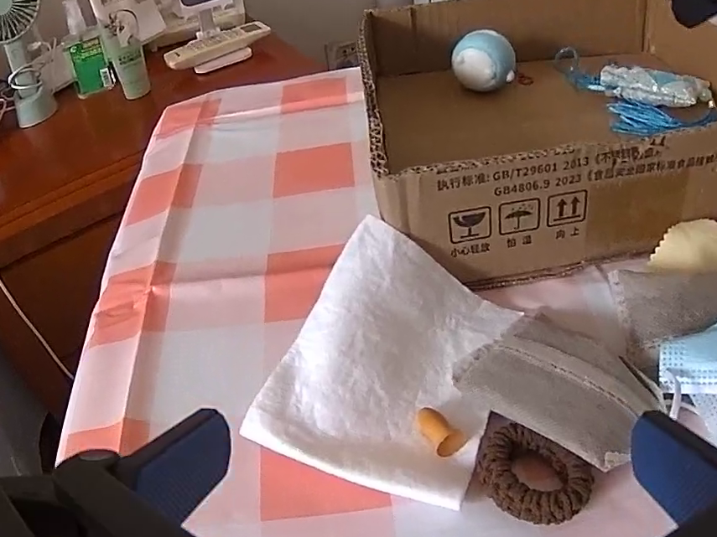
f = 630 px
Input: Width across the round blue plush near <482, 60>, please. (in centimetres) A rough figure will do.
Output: 5 cm.
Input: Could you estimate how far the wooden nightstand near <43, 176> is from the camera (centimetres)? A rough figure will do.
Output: 55 cm.
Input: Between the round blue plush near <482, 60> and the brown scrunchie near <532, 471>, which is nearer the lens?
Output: The brown scrunchie.
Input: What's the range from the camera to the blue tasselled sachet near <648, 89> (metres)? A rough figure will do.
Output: 0.40 m.
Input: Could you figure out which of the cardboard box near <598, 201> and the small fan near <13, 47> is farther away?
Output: The small fan.
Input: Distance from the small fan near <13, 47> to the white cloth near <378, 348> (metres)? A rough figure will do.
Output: 0.66 m.
